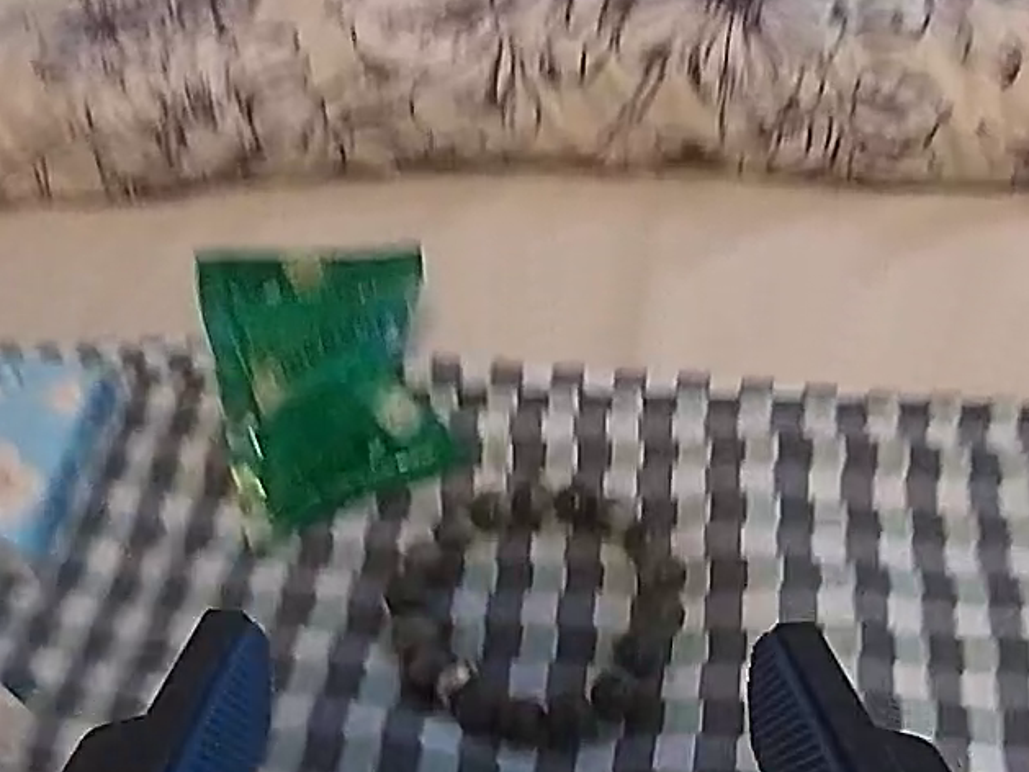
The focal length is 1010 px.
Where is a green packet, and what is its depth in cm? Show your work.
Location: (328, 422)
Edge pixels: (303, 253), (356, 499)
Size in the image = √((356 - 303)² + (499 - 253)²) = 252 px
Physical size ≈ 7.3 cm
Depth = focal length · physical size / size in the image = 1010 · 7.3 / 252 = 29.3 cm
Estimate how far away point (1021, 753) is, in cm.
20.3
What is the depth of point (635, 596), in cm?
25.0
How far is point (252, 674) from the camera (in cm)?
11.2
